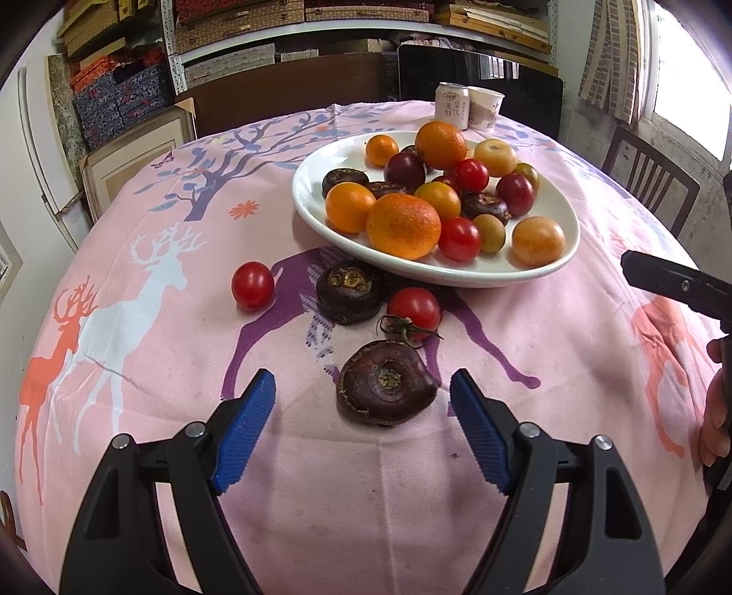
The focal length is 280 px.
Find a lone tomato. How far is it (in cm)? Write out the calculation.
Location: (253, 285)
Edge pixels: (246, 262), (260, 311)
Apparent size = √((260 − 246)² + (311 − 262)²) = 51 px
Real size ≈ 3.2 cm
Distance = focal length × real size ÷ apparent size = 280 × 3.2 ÷ 51 = 17.6 cm
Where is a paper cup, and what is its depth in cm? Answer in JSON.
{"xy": [485, 108], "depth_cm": 39.2}
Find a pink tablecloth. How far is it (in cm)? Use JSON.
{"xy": [137, 256], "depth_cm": 21.4}
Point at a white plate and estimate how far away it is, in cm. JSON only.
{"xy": [481, 275], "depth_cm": 14.0}
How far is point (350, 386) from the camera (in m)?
0.120
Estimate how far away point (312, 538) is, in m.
0.090
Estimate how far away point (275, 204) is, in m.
0.257
